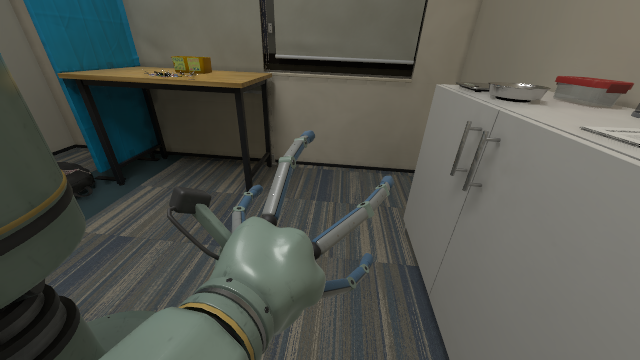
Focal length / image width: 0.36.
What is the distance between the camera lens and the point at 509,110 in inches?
23.85

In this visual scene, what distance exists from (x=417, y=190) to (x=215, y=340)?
46.74 inches

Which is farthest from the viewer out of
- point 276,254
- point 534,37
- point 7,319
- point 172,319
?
point 534,37

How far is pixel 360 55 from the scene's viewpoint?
172.2 cm

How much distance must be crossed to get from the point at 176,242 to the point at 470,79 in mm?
2011

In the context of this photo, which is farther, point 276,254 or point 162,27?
point 162,27

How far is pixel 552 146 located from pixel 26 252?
0.79 meters

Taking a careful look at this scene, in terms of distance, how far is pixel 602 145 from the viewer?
385mm

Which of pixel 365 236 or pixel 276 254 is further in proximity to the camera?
pixel 365 236

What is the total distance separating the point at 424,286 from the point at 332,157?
4.190 feet

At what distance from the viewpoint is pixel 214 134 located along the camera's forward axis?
2.13 meters

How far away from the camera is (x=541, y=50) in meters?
1.03

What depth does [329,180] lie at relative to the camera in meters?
1.93

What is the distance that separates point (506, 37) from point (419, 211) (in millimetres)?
1025

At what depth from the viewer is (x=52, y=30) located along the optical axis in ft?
4.33

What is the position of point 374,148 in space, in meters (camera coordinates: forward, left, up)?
(2.042, -0.455, 0.263)

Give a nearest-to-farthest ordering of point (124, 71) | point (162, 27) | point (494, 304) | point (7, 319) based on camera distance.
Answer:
point (7, 319)
point (494, 304)
point (124, 71)
point (162, 27)

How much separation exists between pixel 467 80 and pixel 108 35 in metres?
2.41

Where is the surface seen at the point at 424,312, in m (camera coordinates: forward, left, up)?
(0.981, -0.419, -0.531)

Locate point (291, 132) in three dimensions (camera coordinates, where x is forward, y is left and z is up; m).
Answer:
(2.049, 0.238, 0.397)

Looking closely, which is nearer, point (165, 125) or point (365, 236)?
point (365, 236)

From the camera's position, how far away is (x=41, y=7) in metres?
1.26

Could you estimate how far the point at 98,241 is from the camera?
4.125 ft
